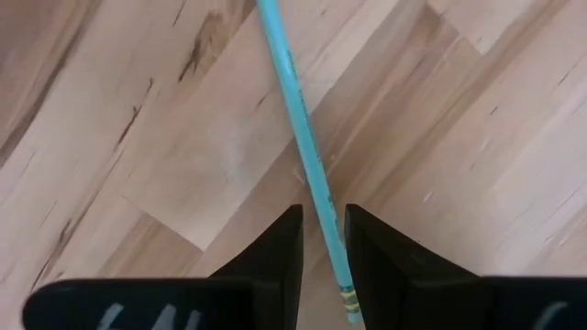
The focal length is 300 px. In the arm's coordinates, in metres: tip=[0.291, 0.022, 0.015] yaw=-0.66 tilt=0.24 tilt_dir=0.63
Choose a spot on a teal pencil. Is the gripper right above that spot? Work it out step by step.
Teal pencil: pixel (303, 157)
Where the gripper would land: (319, 202)
Gap right in the image ≈ -0.008 m
Gap up in the image ≈ 0.019 m
Image right, in the arm's axes = (cos(yaw), sin(yaw)) = (cos(-0.66), sin(-0.66)) = (0.790, -0.613)
Image up, in the arm's axes = (-sin(yaw), cos(yaw)) = (0.613, 0.790)
Move = gap right × image right + gap up × image up = -0.008 × (0.790, -0.613) + 0.019 × (0.613, 0.790) = (0.005, 0.020) m
Target = tip + move = (0.291, 0.022) + (0.005, 0.020) = (0.296, 0.042) m
Distance to move = √(0.005² + 0.020²) = 0.021 m
Lined up (within 0.02 m)? 0.021 ≥ 0.02, so no
